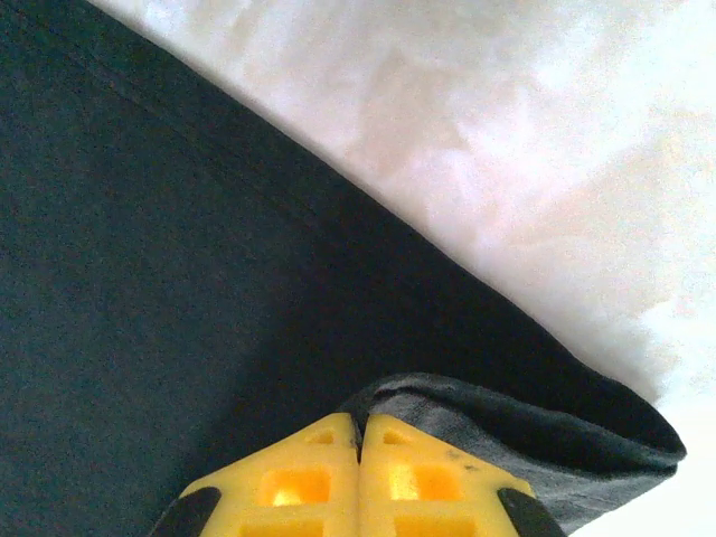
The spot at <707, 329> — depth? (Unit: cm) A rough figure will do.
About 13 centimetres.

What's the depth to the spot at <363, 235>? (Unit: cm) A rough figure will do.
About 15 centimetres.

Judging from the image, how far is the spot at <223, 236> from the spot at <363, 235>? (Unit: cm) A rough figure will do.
About 6 centimetres.

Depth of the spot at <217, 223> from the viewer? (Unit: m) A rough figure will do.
About 0.17 metres.

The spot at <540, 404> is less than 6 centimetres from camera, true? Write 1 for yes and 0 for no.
0

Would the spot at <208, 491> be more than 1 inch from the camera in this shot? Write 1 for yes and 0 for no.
1

